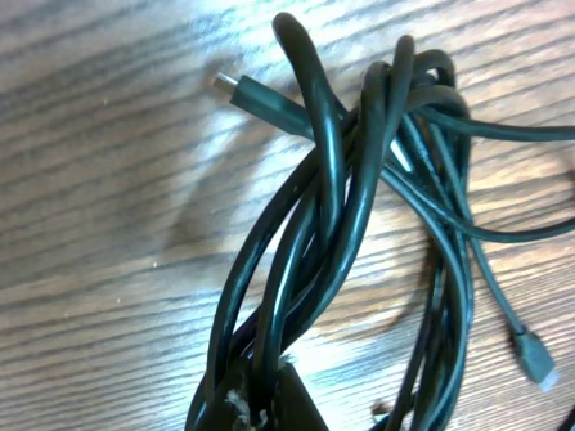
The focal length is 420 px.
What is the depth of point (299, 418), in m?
0.065
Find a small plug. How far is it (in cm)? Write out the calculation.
Position in the image: (533, 355)
Opposite edges: (521, 368), (547, 352)
Size in the image = √((547 − 521)² + (368 − 352)²) = 31 px
Actual size ≈ 1.4 cm
Depth = focal length × actual size ÷ size in the image = 420 × 1.4 ÷ 31 = 19.0 cm
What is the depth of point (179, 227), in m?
0.151
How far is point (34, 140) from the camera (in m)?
0.132
